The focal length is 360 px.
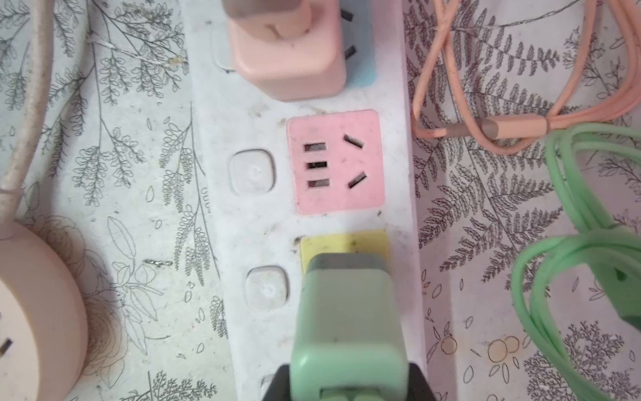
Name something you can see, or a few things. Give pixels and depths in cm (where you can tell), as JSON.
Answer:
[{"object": "pink socket", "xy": [336, 160], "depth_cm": 13.3}, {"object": "yellow socket", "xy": [345, 242]}, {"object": "strip", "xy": [196, 90], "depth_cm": 13.2}]

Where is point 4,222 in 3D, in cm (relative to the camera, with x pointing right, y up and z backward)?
(-13.0, -0.8, -16.1)

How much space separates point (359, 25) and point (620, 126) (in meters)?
0.126

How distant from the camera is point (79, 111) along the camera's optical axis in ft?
0.546

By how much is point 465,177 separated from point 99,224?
6.65 inches

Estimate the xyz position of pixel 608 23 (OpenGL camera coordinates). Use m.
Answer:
(0.127, 0.073, -0.145)

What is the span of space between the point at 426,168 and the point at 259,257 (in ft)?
0.268

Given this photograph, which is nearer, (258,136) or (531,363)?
(258,136)

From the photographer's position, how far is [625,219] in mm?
160

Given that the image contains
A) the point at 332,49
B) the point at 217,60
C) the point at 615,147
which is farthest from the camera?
the point at 615,147

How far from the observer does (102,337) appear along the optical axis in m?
0.186

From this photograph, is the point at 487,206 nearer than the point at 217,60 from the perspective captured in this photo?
No

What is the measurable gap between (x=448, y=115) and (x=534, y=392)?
13.7 cm

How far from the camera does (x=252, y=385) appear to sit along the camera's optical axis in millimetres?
151

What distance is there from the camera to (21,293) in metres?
0.155

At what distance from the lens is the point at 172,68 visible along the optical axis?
0.527 feet

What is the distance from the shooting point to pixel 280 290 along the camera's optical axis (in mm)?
141

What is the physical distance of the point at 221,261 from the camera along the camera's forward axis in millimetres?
143
